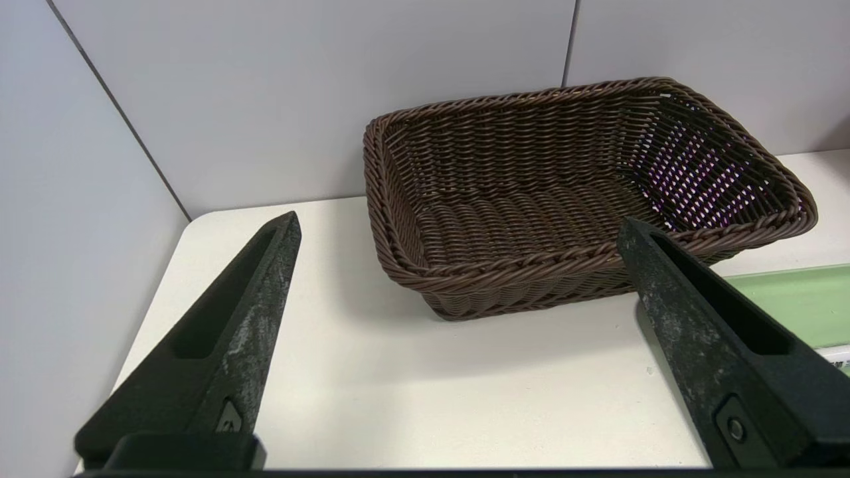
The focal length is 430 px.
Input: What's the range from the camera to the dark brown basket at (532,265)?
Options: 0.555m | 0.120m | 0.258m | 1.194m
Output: 0.258m
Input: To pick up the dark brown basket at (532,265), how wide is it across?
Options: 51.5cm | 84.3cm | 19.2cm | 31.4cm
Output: 19.2cm
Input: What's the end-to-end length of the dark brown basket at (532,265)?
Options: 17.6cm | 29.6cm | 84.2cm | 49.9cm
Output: 29.6cm
